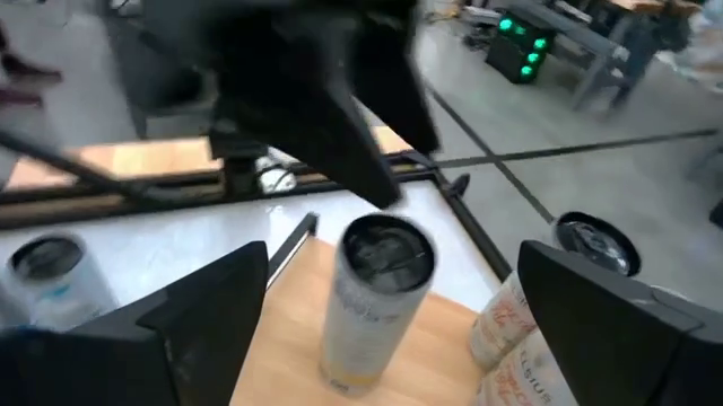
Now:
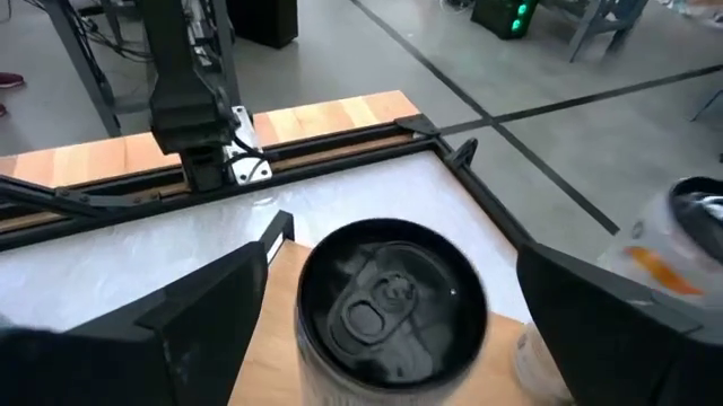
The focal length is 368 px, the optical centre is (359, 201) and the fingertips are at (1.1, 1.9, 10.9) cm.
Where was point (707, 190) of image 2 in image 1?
[580, 220]
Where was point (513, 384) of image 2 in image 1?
[467, 354]
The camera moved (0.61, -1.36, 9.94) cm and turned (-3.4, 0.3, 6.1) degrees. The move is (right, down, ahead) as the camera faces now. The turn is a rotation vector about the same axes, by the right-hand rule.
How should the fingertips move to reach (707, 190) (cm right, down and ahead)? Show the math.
In image 1: (580, 220)
Lens distortion: small
With the camera's turn undone = (580, 220) rotated by (3.4, -0.3, -6.1) degrees = (577, 175)
Parallax in x = 577 - 707 = -130 px
Pixels from centre = 577 - 359 = 218 px
Depth = (focal length × move right - pixels from centre × move ahead) / parallax = (368 × 0.61 - 218 × 9.94) / (-130) = (224.48 - 2166.92) / (-130) = -1942.44 / (-130) = 14.9 cm
Right of the camera ≈ 14.3 cm
Down from the camera ≈ -0.5 cm
From the fingertips = (right, down, depth) - fingertips = (14.3, -0.5, 14.9) - (1.1, 1.9, 10.9) = (13.2, -2.4, 4.0) cm
Between the fingers? no
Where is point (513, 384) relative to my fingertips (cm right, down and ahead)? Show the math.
In image 1: (467, 354)
Lens distortion: small
With the camera's turn undone = (467, 354) rotated by (3.4, -0.3, -6.1) degrees = (477, 317)
Parallax in y = 317 - 384 = -67 px
Pixels from centre = 317 - 201 = 116 px
Depth = (focal length × move down - pixels from centre × move ahead) / parallax = (368 × (-1.36) - 116 × 9.94) / (-67) = (-500.48 - 1153.04) / (-67) = -1653.52 / (-67) = 24.7 cm
Right of the camera ≈ 10.4 cm
Down from the camera ≈ 12.5 cm
From the fingertips = (right, down, depth) - fingertips = (10.4, 12.5, 24.7) - (1.1, 1.9, 10.9) = (9.3, 10.6, 13.8) cm
Between the fingers? no
